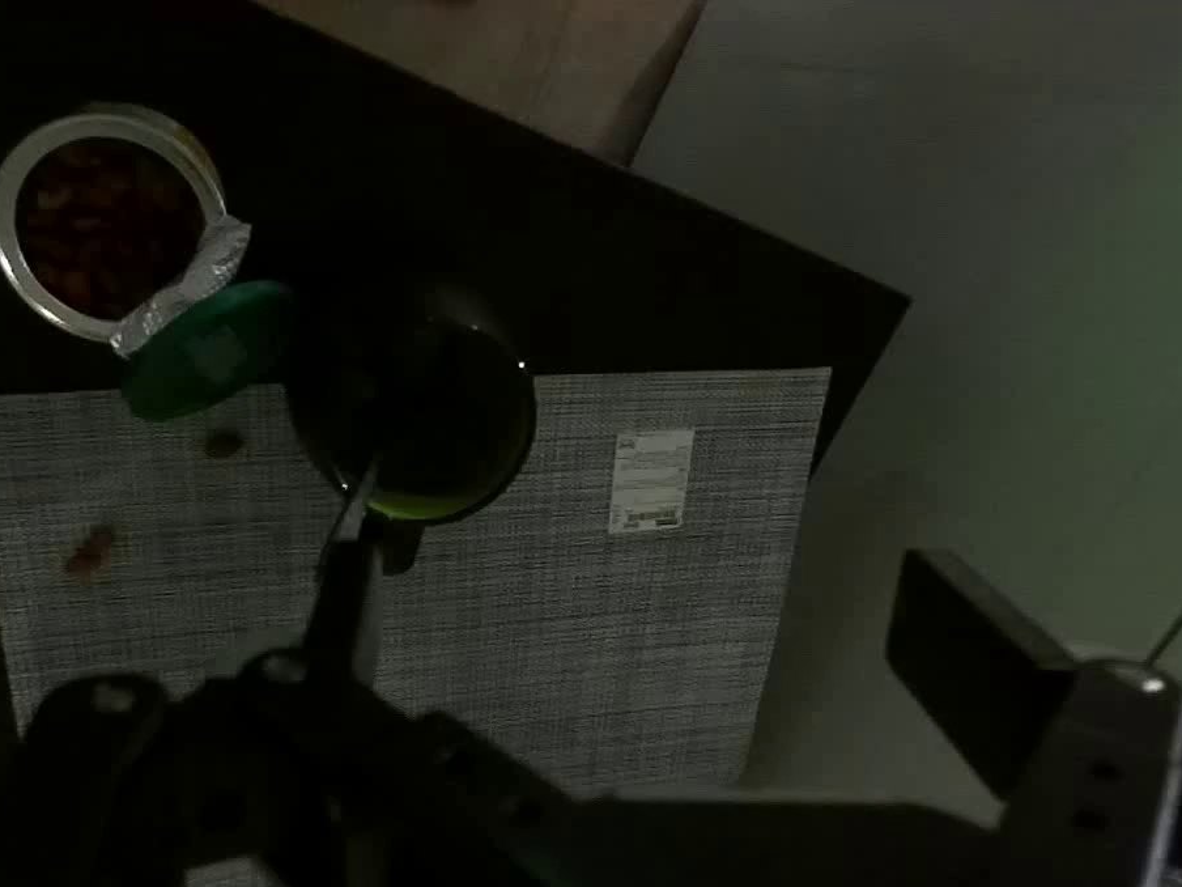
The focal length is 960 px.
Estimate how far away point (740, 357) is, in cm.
51.3
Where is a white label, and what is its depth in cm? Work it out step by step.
Pixel: (651, 479)
Edge pixels: (610, 478), (690, 484)
Size in the image = √((690 - 610)² + (484 - 478)²) = 80 px
Actual size ≈ 4.7 cm
Distance from the camera = focal length · actual size / size in the image = 960 · 4.7 / 80 = 56.4 cm
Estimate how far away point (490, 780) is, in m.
0.089
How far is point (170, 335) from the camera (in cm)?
40.5
